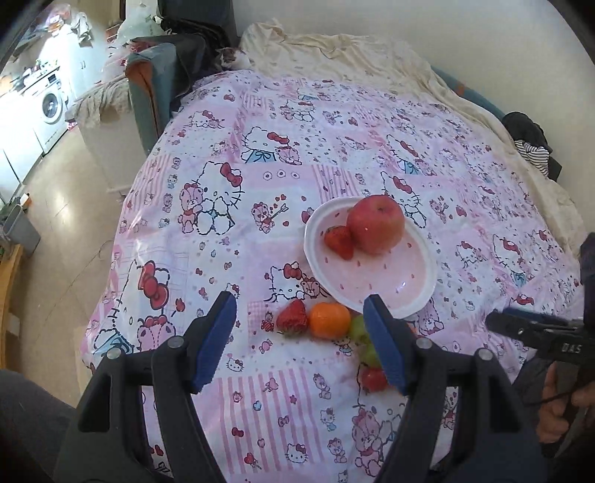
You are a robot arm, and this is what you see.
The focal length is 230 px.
* **true length of the strawberry at <337, 237>:** 4.7 cm
* **camera proximity the orange fruit vs the plate:** the orange fruit
* **true width of the orange fruit:** 4.2 cm
* **breadth of the strawberry at <337, 237>:** 3.2 cm
* **lens-to-strawberry at <337, 237> distance:** 29.5 cm
